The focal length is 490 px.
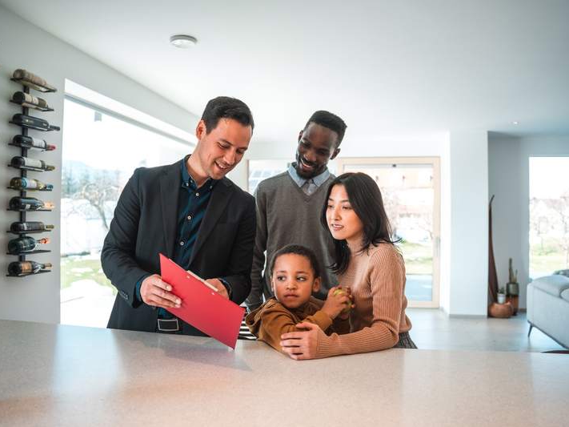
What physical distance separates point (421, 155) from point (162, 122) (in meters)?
4.39

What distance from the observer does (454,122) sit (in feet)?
21.1

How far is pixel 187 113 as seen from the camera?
6.22 meters

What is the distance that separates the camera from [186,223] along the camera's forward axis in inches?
66.1

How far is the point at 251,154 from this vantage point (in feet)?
27.8

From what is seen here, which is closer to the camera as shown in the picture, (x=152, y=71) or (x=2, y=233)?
(x=2, y=233)

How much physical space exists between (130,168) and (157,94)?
3.39 ft

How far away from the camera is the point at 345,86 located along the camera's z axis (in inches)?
188

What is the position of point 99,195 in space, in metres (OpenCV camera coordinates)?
(-1.91, -0.19, 5.07)

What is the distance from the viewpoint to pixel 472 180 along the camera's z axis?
22.8 feet

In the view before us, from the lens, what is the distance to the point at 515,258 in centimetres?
755

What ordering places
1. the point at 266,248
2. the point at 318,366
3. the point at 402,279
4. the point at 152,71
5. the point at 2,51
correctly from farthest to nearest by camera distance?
the point at 152,71 > the point at 2,51 > the point at 266,248 > the point at 402,279 > the point at 318,366

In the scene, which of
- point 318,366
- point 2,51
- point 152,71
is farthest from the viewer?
point 152,71

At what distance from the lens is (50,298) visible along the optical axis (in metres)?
3.57

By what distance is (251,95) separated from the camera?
17.0 feet

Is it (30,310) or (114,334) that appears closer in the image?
(114,334)

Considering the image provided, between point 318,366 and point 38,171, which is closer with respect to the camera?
point 318,366

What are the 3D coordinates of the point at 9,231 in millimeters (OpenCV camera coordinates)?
(-1796, 120, 3204)

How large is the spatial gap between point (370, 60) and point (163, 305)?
130 inches

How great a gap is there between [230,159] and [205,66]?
2923 millimetres

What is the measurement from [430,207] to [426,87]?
11.8 feet

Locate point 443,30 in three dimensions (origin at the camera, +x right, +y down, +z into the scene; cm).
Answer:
(109, -125, 332)

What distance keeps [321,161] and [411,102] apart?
3560mm
